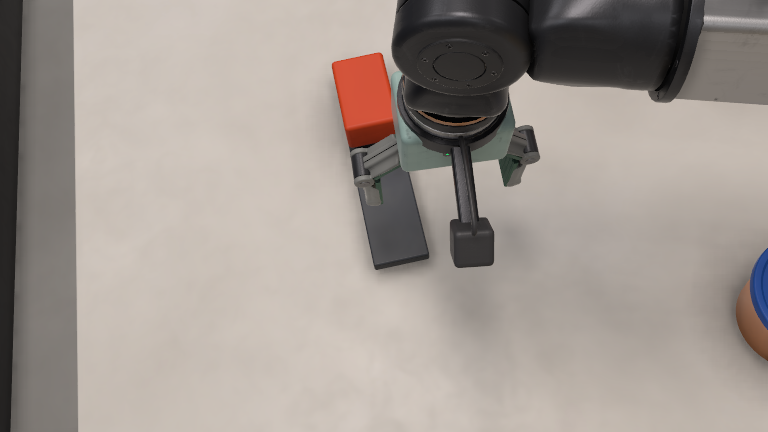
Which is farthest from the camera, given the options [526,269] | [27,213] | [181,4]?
[27,213]

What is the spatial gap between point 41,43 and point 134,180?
1.434m

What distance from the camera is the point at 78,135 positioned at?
74.4cm

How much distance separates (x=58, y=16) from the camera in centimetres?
196.0

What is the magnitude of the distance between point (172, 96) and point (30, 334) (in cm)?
104.4

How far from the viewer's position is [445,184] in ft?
2.251

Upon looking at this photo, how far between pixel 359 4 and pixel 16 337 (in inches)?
46.87

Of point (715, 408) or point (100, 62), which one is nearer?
point (715, 408)

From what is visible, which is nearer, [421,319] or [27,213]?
[421,319]

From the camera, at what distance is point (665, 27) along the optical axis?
12.95 inches

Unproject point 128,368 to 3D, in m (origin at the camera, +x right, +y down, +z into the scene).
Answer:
(-0.220, 0.131, 0.633)

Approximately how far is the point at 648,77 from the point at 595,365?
32.0 centimetres

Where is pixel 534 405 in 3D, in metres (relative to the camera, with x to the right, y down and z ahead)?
(0.121, 0.153, 0.592)

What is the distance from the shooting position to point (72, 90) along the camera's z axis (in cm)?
184.7

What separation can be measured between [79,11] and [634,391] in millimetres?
691

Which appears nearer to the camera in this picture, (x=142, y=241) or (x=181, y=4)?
(x=142, y=241)

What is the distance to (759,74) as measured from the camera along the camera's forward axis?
346mm

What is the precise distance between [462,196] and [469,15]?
137 millimetres

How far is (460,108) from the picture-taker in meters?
0.407

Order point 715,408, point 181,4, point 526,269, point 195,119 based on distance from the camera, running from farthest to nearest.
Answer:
point 181,4 → point 195,119 → point 526,269 → point 715,408

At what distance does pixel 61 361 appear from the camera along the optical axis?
153.7 cm

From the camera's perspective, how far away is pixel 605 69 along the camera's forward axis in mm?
348

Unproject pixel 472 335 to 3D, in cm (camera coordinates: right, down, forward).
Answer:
(7.5, 10.1, 62.1)
